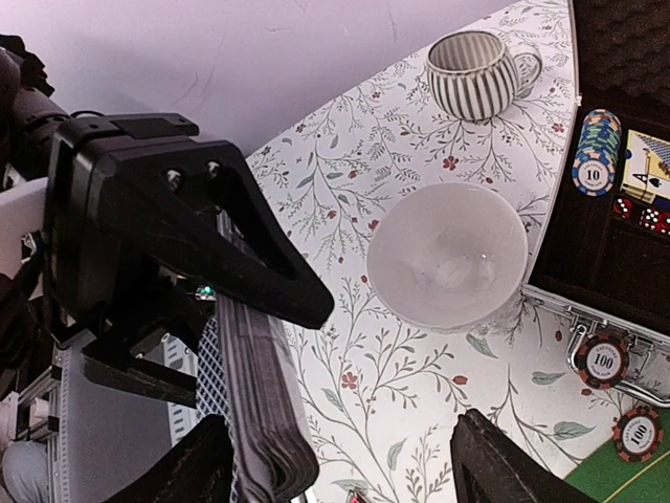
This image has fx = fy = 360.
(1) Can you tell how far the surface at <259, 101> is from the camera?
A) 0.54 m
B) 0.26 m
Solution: A
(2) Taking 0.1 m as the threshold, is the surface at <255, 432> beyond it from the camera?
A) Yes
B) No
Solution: B
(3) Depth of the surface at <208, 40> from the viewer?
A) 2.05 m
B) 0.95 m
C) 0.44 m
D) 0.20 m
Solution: C
